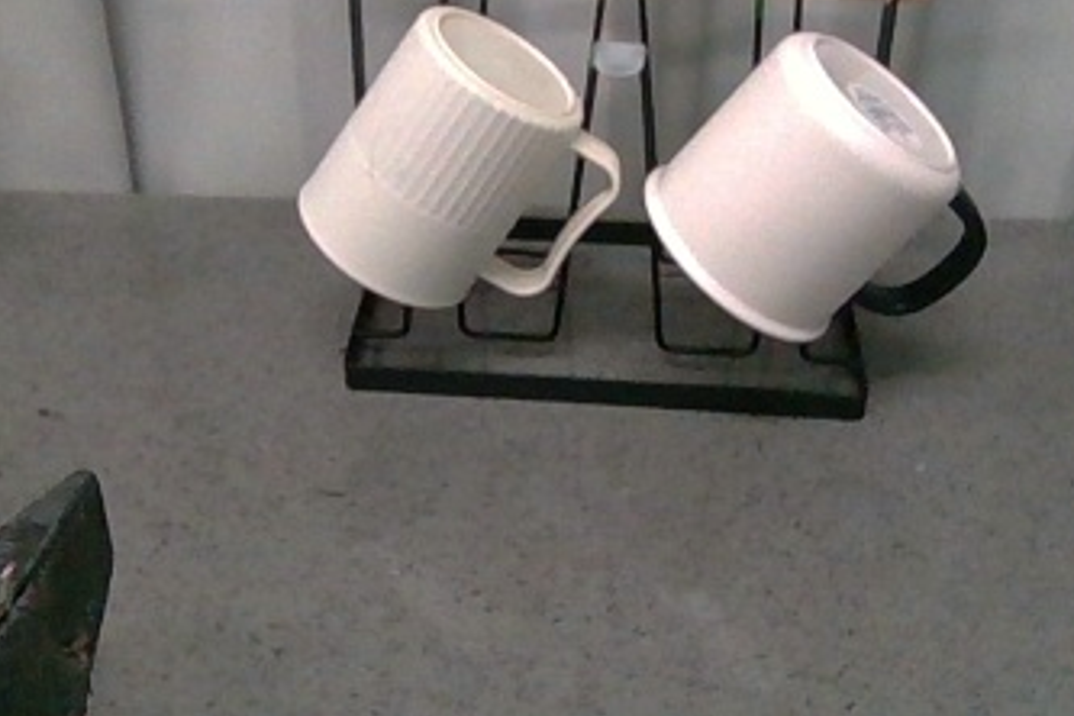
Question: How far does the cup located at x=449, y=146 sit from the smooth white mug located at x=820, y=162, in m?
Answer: 0.134 m

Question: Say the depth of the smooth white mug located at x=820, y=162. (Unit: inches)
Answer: 17.9 in

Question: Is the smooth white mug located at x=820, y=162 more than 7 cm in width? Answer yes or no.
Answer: Yes

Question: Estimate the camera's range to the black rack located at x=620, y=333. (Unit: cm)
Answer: 59.0 cm

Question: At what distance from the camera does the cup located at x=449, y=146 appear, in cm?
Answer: 47.6 cm

